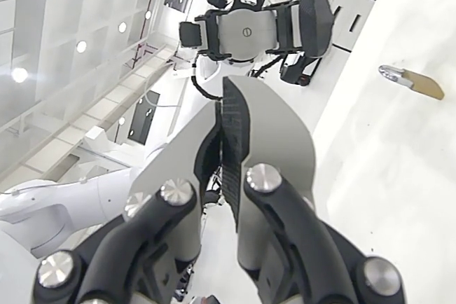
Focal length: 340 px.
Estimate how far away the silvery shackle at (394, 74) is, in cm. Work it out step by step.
Physical size ≈ 3.6 cm
Endpoints: (379, 68), (411, 81)
Size in pixels = √((411 - 379)² + (81 - 68)²) = 35 px
Depth = focal length · physical size / size in pixels = 340 · 3.6 / 35 = 35.0 cm
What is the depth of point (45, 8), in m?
4.15
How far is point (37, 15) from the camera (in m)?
4.06
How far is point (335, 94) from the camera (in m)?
0.70
